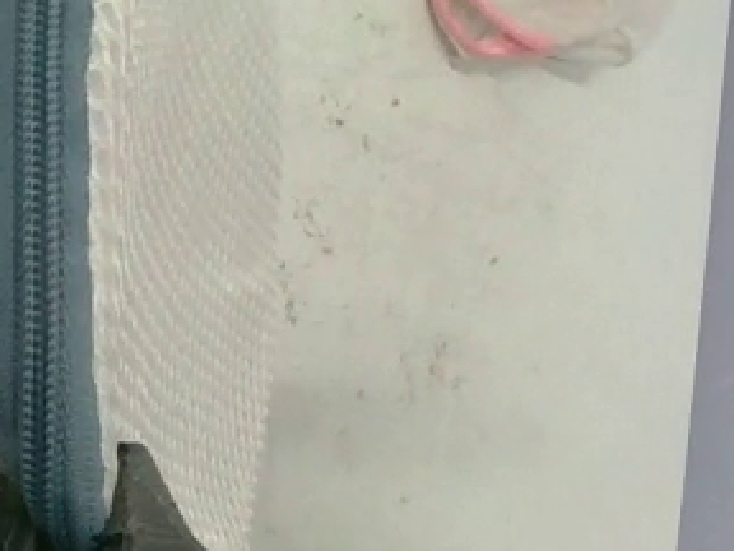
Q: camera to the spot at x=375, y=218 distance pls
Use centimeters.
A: 53.7
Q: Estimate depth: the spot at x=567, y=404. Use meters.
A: 0.652
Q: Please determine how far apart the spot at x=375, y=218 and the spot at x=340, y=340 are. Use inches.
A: 2.5
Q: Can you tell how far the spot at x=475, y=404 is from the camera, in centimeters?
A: 58.9
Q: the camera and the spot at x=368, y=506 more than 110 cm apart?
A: No.
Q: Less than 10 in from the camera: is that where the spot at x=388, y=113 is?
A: No.
